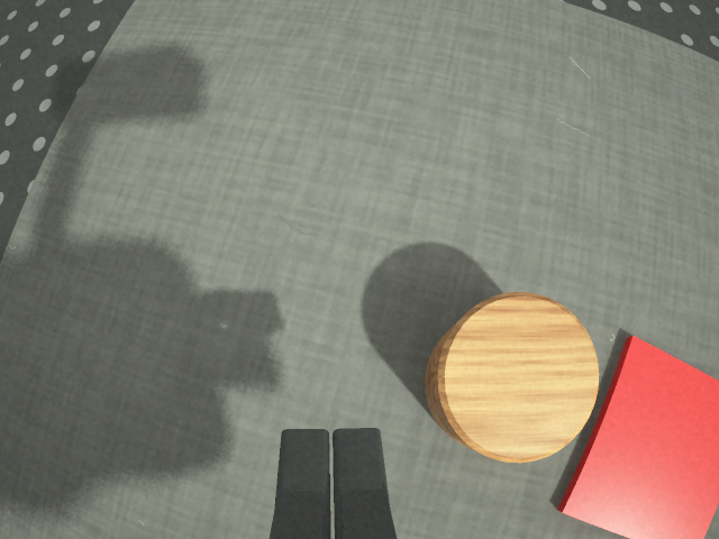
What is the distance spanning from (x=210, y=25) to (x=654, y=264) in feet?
0.654

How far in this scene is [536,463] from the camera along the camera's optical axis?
0.131 meters

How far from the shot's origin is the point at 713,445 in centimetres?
12.4

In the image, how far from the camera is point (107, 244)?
155 mm

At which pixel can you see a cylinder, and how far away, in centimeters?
[513,377], 10.7 centimeters

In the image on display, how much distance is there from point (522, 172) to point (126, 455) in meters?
0.164

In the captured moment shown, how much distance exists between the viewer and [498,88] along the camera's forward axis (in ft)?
0.546

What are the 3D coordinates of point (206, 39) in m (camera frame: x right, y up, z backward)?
(-0.064, 0.097, -0.179)

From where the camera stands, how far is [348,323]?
14.5 centimetres

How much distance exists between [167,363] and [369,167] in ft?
0.304

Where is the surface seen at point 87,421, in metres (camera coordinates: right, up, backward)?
(-0.092, -0.052, -0.138)

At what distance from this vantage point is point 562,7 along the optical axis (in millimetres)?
179

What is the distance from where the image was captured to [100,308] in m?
0.149

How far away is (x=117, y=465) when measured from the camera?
134 mm

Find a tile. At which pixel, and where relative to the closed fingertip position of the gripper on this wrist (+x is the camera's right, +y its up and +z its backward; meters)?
(657, 449), offset (0.101, -0.023, -0.036)

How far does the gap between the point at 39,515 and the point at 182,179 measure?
135 mm
